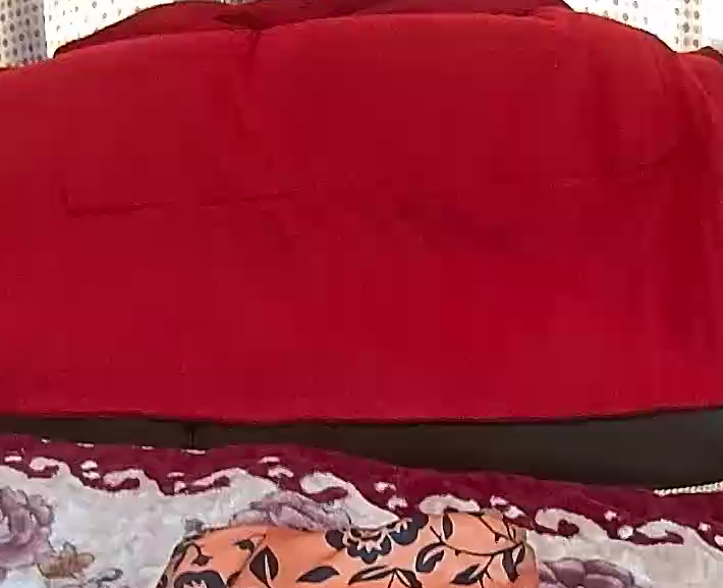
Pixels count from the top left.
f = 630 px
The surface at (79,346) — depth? about 67.8 cm
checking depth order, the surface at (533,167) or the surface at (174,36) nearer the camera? the surface at (533,167)
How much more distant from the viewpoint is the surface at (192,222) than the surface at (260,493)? about 16.5 cm
